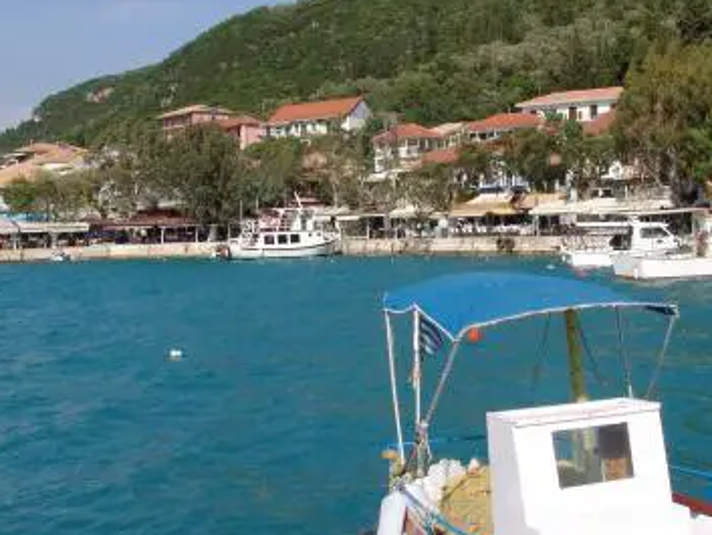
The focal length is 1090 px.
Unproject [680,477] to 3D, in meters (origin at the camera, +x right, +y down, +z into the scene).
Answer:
(5.49, 3.56, 17.91)

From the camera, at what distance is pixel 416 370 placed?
42.9 feet

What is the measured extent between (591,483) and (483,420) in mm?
13200

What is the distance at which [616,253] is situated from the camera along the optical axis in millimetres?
57040

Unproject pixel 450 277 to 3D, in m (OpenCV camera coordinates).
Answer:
(1.20, 0.13, 13.69)

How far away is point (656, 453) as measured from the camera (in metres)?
10.0

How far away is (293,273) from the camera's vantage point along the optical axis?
244ft

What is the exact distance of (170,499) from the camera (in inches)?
743

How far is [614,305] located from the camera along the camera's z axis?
11.7 meters

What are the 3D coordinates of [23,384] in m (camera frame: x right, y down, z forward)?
(-9.51, 3.38, 32.45)

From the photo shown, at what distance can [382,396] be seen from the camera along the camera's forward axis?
27116mm

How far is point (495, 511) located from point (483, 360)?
21313 millimetres

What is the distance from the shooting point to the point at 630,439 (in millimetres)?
10036

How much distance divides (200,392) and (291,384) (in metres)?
2.37

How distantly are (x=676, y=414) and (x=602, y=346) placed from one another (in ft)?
36.9

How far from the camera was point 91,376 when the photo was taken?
1309 inches

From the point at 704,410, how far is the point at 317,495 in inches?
365
